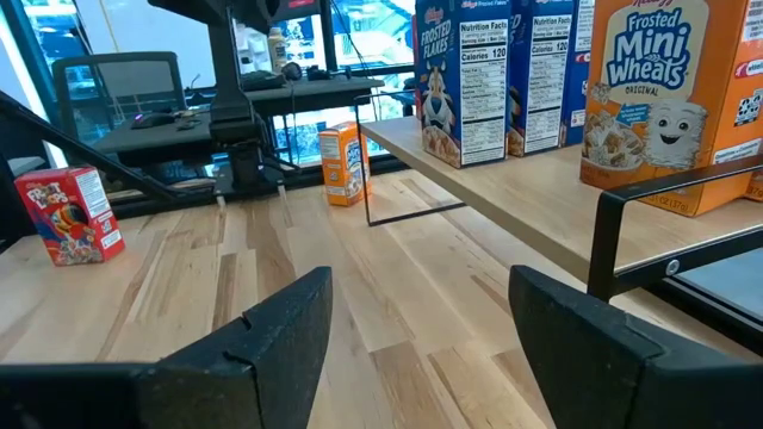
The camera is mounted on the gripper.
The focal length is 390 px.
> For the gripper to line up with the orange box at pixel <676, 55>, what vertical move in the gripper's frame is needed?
Up 6.3 centimetres.
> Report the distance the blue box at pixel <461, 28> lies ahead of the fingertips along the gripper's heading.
About 18.5 centimetres.
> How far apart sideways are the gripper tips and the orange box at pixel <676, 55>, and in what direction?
Right 12.4 centimetres.
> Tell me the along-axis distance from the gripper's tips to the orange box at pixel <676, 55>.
About 9.8 centimetres.
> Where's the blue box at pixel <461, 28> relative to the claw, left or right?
Right.
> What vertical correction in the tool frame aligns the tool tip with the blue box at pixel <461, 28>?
Up 8.2 centimetres.
